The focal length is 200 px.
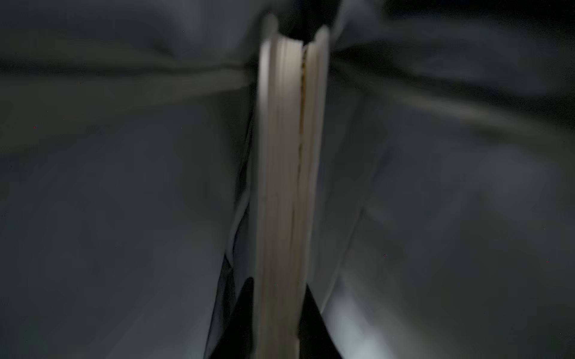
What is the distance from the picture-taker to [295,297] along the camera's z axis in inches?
3.15

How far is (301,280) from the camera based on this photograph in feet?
0.281

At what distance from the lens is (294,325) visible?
0.257 ft

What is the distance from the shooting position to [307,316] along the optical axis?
7.0 cm

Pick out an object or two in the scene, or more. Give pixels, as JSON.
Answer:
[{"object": "white book", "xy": [286, 156]}]
